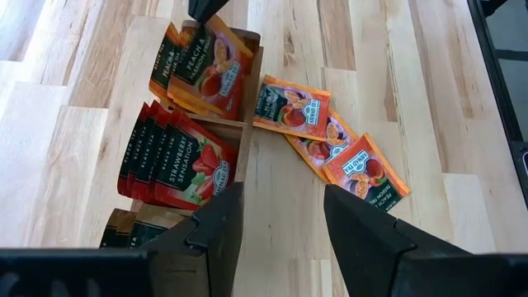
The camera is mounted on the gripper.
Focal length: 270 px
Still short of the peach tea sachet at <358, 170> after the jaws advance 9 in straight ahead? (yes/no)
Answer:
no
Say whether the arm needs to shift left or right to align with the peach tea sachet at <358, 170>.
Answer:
right
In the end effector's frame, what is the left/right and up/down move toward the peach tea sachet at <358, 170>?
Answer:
3.2 in to the right, 2.1 in down
